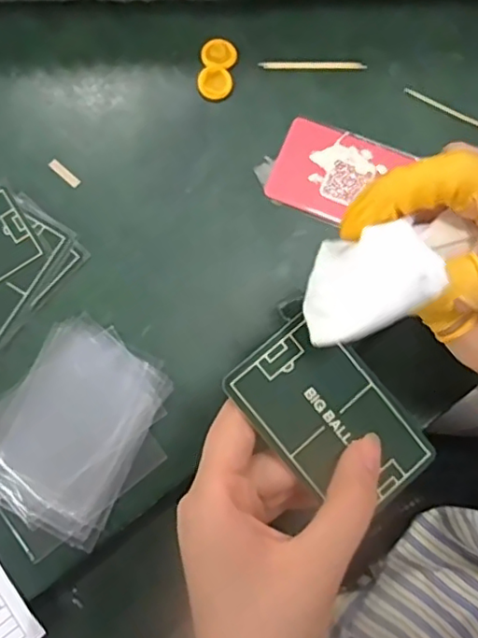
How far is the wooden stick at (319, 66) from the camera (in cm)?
35.8
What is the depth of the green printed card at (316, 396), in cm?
24.9
